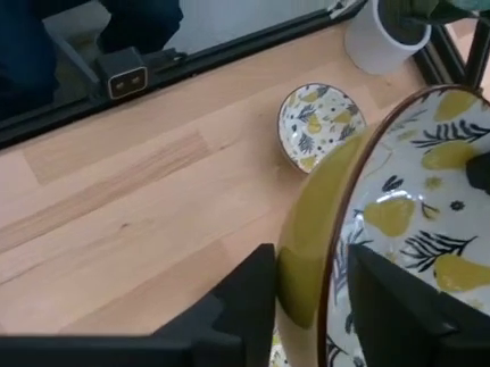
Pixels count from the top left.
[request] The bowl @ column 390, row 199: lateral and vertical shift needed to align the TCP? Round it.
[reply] right 4 cm; up 0 cm
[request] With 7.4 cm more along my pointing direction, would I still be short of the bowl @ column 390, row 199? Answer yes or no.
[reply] no
